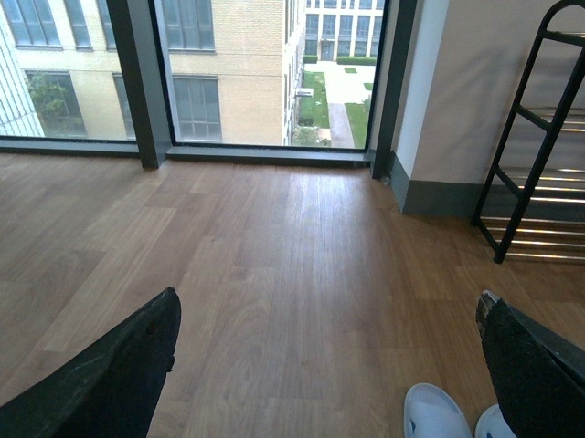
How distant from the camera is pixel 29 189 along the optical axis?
3.976 feet

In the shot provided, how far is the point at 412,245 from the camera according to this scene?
3.099 ft

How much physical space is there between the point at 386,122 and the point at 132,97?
34.96 inches

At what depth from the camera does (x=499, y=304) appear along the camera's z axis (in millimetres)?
90

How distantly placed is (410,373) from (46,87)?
1.687 metres

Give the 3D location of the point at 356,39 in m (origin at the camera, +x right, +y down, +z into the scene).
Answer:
(0.231, -0.665, 1.309)

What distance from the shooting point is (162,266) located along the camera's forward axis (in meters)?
0.872

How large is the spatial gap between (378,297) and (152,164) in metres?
1.037

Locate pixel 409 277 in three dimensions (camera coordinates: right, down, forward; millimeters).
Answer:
(273, 125, 841)

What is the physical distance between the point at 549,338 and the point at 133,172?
4.621ft

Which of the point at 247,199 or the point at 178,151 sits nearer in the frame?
the point at 247,199

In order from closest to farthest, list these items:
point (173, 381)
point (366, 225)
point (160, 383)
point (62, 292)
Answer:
point (160, 383), point (173, 381), point (62, 292), point (366, 225)

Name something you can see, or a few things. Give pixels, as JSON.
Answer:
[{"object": "large window", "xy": [238, 73]}]

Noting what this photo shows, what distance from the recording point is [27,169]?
4.407ft

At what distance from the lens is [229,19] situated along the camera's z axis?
1312 millimetres

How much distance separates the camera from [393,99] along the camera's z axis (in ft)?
3.887

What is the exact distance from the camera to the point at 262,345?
68.5cm

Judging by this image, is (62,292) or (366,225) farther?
(366,225)
